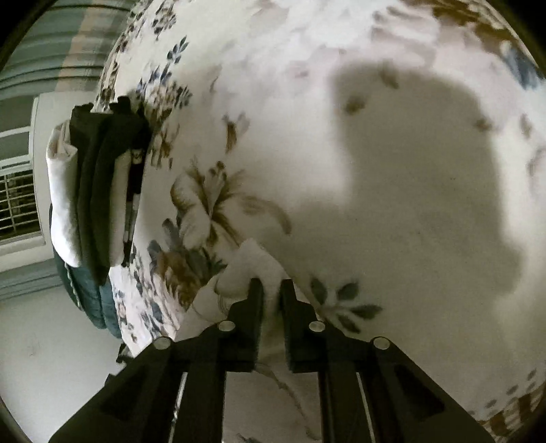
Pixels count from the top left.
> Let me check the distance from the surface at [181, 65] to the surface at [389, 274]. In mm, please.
287
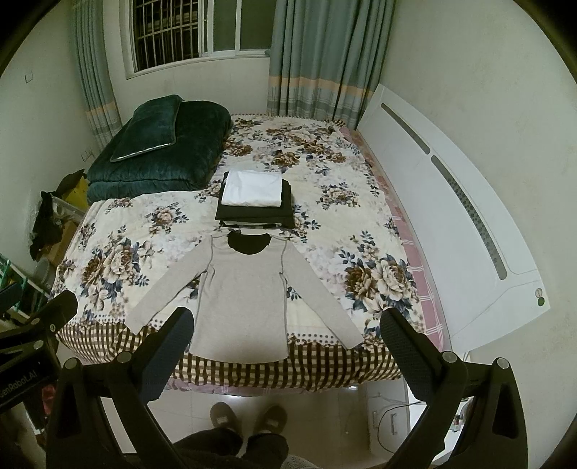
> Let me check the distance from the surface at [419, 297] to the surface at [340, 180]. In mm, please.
686
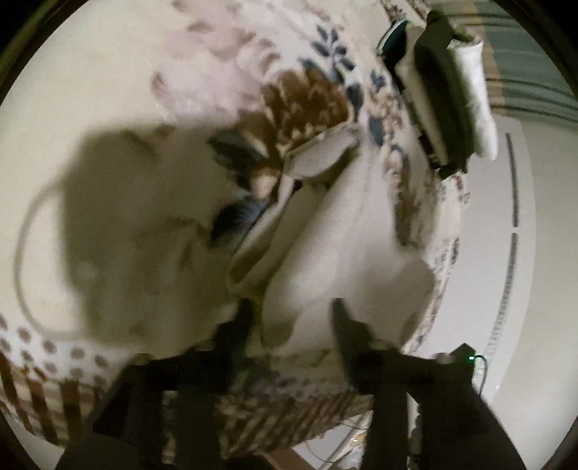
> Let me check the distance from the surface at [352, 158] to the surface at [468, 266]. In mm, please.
982
